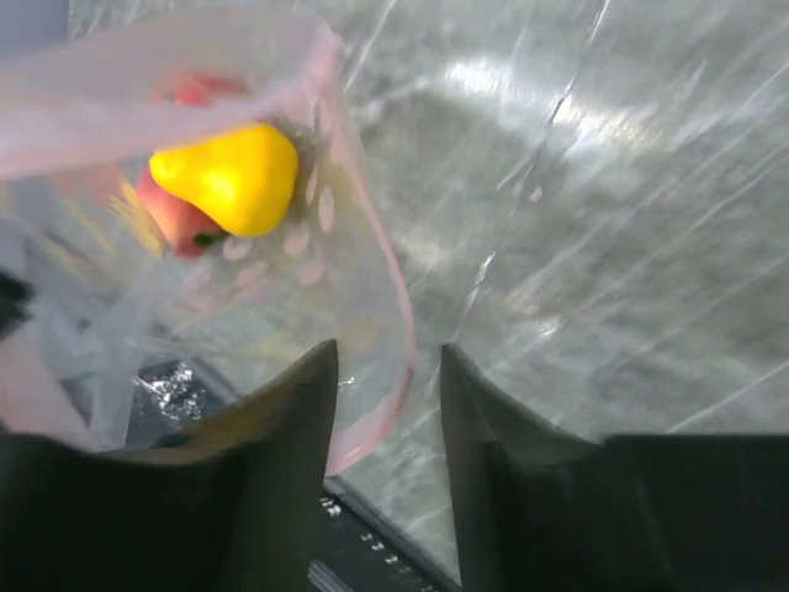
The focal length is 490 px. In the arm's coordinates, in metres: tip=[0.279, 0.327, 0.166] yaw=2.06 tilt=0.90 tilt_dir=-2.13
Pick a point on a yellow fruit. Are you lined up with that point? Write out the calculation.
Yellow fruit: at (237, 175)
Spot straight below the gripper: (540, 296)
Offset right in the image ≈ -0.170 m
Offset up in the image ≈ 0.071 m
Image right, in the arm's axes = (cos(yaw), sin(yaw)) = (cos(2.06), sin(2.06)) = (-0.470, 0.883)
Image up, in the arm's axes = (-sin(yaw), cos(yaw)) = (-0.883, -0.470)
Move = offset right × image right + offset up × image up = -0.170 × (-0.470, 0.883) + 0.071 × (-0.883, -0.470) = (0.017, -0.183) m
Target = tip + move = (0.279, 0.327) + (0.017, -0.183) = (0.296, 0.144) m
Length of the move = √(0.017² + (-0.183)²) = 0.184 m
Lined up (within 0.02 m)? 0.184 ≥ 0.02, so no
